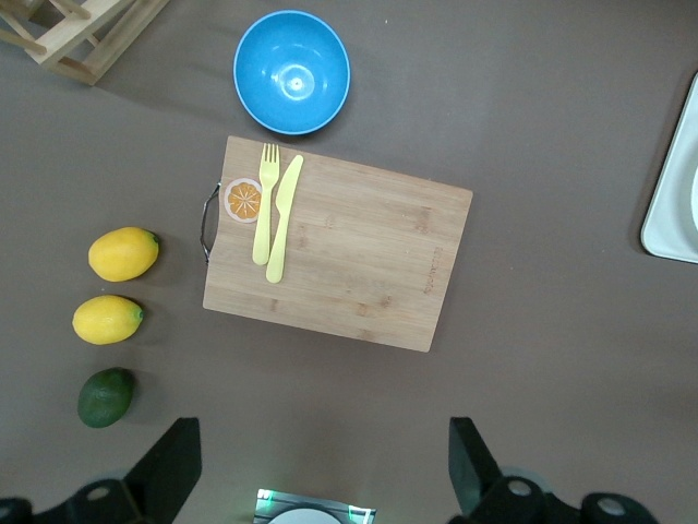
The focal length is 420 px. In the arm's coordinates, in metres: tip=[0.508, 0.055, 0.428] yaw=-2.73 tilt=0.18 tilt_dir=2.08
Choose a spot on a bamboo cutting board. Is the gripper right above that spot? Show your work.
Bamboo cutting board: at (337, 255)
Where the gripper would land: (338, 231)
Gap right in the image: about -0.002 m
Gap up in the image: about -0.033 m
Image right, in the arm's axes = (cos(yaw), sin(yaw)) = (cos(-2.73), sin(-2.73)) = (-0.916, -0.400)
Image up, in the arm's axes = (-sin(yaw), cos(yaw)) = (0.400, -0.916)
Move = gap right * image right + gap up * image up = -0.002 * (-0.916, -0.400) + (-0.033) * (0.400, -0.916) = (-0.011, 0.031) m
New position = tip + move = (0.508, 0.055) + (-0.011, 0.031) = (0.497, 0.086) m
Distance to move = sqrt((-0.011)^2 + 0.031^2) = 0.033 m
Lined up (within 0.02 m)? 0.033 >= 0.02, so no
